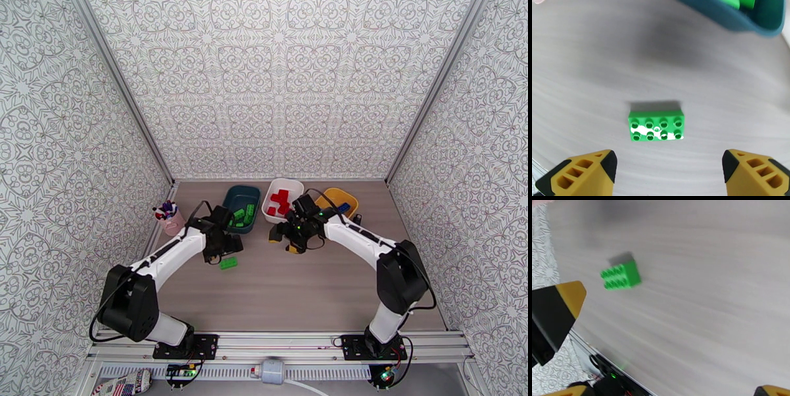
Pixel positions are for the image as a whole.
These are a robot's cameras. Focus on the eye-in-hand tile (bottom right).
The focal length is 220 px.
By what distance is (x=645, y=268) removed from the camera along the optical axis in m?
0.27

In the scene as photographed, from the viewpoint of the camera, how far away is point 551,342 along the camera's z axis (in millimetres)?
167

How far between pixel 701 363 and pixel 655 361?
0.319 ft

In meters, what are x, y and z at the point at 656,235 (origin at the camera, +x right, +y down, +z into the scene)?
(-0.005, -0.067, 0.231)

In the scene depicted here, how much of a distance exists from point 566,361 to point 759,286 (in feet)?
2.39

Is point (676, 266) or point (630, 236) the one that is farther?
point (630, 236)

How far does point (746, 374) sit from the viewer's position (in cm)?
21.4

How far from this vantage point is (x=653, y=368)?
0.35 m

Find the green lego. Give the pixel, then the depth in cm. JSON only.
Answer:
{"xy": [621, 275], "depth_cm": 27.6}

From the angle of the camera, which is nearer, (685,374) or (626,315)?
(685,374)

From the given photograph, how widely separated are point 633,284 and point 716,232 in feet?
0.43

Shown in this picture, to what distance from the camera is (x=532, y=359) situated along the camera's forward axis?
0.564 feet

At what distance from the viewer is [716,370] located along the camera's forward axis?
24.6 cm

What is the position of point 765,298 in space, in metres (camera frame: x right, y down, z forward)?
(0.086, 0.000, 0.169)

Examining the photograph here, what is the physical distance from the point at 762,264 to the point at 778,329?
0.06m

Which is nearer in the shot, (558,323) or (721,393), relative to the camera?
(558,323)

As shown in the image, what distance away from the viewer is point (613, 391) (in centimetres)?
44.7

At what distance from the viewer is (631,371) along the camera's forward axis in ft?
1.38
